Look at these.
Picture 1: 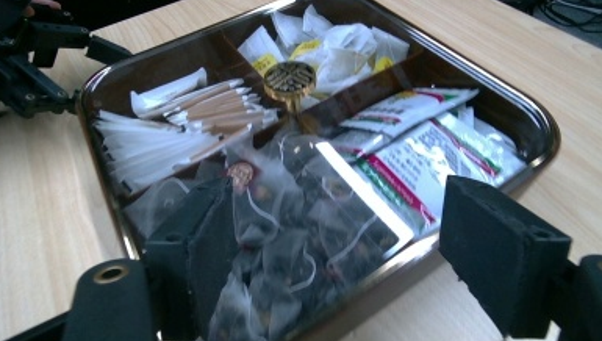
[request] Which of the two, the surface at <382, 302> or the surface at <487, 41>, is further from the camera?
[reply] In terms of distance to the camera, between the surface at <382, 302> and the surface at <487, 41> the larger belongs to the surface at <487, 41>.
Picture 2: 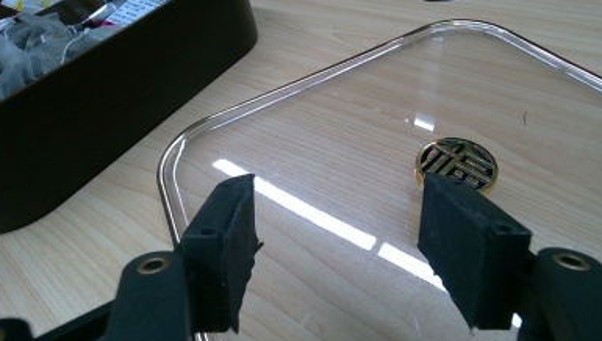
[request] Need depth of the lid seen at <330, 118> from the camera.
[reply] The lid seen at <330, 118> lies at roughly 21.6 centimeters from the camera.
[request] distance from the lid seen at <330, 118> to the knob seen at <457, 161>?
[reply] Taking depth into account, the lid seen at <330, 118> and the knob seen at <457, 161> are 9.2 centimeters apart.
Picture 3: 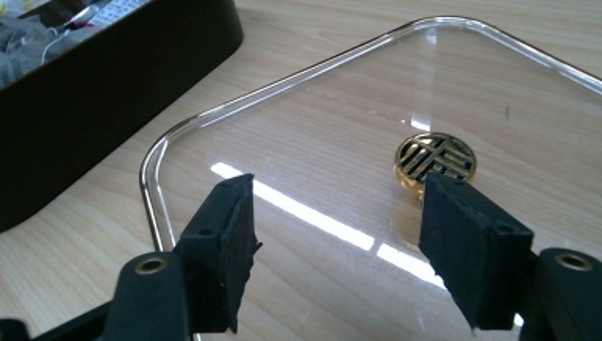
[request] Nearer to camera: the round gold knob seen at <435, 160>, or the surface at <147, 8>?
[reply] Checking the round gold knob seen at <435, 160> against the surface at <147, 8>, the one with less depth is the round gold knob seen at <435, 160>.
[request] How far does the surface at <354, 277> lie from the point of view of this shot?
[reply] From the viewpoint of this photo, the surface at <354, 277> is 14.5 centimeters away.
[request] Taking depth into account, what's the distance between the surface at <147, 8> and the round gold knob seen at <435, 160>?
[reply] Measured point to point, the surface at <147, 8> and the round gold knob seen at <435, 160> are 18.9 centimeters apart.
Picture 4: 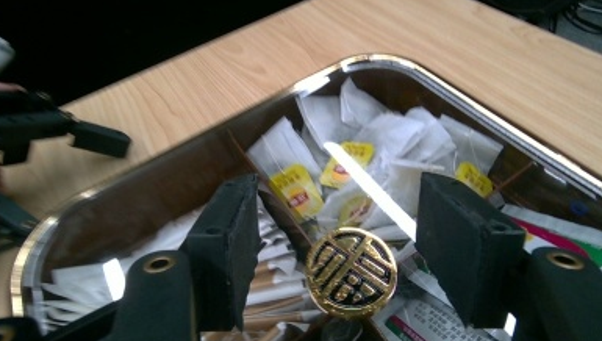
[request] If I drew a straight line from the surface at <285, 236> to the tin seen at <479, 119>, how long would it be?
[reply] The straight-line distance between the surface at <285, 236> and the tin seen at <479, 119> is 12.9 centimeters.
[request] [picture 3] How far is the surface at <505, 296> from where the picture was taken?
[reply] Along the camera's viewing axis, the surface at <505, 296> is 7.0 centimeters out.
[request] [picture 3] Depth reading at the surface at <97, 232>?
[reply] The surface at <97, 232> sits 18.3 centimeters from the camera.
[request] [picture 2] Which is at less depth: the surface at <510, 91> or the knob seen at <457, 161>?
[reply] Between the surface at <510, 91> and the knob seen at <457, 161>, the one more in the foreground is the knob seen at <457, 161>.
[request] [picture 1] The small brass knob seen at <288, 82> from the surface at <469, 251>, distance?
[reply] A straight line from the small brass knob seen at <288, 82> to the surface at <469, 251> would be 15.1 centimeters long.
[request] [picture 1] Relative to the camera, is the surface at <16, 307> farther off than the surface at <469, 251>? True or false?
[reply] true
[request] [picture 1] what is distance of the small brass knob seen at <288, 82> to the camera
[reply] The distance between the lens and the small brass knob seen at <288, 82> is 20.6 centimeters.
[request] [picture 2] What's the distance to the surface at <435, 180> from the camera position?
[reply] The surface at <435, 180> appears at a camera distance of 9.1 centimeters.
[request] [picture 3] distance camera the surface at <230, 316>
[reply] In camera coordinates, the surface at <230, 316> has a depth of 7.3 centimeters.
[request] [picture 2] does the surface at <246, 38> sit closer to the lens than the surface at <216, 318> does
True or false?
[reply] false
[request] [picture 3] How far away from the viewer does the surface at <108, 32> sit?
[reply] The picture puts the surface at <108, 32> at a depth of 19.5 centimeters.
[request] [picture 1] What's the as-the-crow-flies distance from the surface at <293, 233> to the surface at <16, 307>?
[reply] A string stretched from the surface at <293, 233> to the surface at <16, 307> would measure 19.4 centimeters.
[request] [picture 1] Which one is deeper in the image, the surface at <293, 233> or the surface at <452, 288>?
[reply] Of the surface at <452, 288> and the surface at <293, 233>, the more distant from the viewpoint is the surface at <452, 288>.
